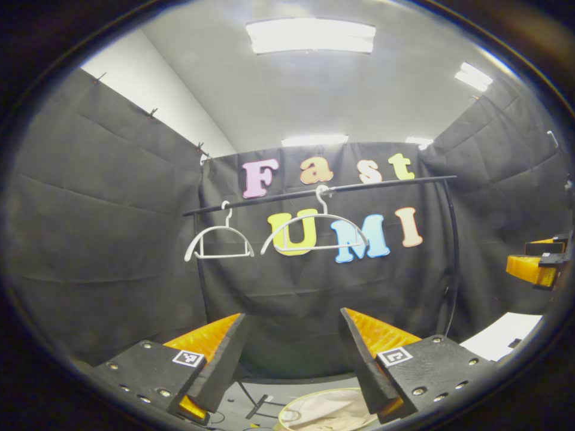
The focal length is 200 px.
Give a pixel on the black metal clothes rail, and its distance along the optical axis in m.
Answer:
[326, 191], 0.561 m

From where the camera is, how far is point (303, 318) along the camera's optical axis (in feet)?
3.179

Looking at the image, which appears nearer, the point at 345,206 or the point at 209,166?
the point at 345,206

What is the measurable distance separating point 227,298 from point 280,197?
33.98 inches

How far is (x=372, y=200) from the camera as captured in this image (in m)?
1.181

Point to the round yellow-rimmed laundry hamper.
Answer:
(321, 410)

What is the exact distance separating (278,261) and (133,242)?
0.821m

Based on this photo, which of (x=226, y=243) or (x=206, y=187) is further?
(x=206, y=187)

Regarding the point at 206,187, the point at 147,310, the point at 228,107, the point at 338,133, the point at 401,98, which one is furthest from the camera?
the point at 338,133

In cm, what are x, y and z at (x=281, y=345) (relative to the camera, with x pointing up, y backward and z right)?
(-90.2, -91.7, -3.8)

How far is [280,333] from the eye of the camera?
3.106ft

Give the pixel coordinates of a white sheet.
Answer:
(501,336)

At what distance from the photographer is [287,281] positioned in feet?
3.469

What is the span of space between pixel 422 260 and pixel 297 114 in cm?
256.6

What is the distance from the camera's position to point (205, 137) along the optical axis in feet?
6.930

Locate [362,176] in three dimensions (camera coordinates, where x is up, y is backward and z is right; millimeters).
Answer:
(316, -1274, 537)

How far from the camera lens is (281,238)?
3.740 ft

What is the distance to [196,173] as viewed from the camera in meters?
1.419

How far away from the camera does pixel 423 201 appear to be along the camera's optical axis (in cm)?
111.1

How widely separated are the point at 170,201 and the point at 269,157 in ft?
2.753
